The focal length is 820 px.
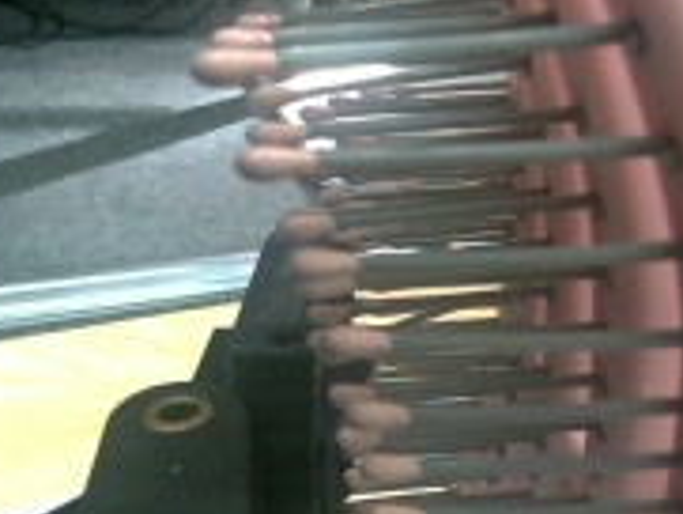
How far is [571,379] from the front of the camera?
0.06m

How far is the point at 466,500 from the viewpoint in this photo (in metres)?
0.07

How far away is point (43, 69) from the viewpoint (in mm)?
1696

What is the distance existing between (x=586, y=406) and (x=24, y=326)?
120.7 centimetres

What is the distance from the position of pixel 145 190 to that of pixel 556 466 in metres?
1.46

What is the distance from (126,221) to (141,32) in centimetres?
69.3

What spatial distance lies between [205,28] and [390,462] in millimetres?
2019

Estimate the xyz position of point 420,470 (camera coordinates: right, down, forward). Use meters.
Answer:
(0.007, 0.019, 0.072)

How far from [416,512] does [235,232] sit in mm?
1373

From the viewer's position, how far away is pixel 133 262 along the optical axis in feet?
4.34

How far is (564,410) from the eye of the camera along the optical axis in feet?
0.21

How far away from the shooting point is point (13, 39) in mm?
1762

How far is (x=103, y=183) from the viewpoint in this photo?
1462mm

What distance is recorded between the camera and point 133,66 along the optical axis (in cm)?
178.2

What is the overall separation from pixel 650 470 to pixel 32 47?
1.88 metres

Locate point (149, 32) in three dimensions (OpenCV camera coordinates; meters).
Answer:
(-0.442, -0.519, 1.914)

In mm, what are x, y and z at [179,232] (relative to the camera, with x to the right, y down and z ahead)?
(-272, -41, 1399)

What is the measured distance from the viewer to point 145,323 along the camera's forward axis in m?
0.40
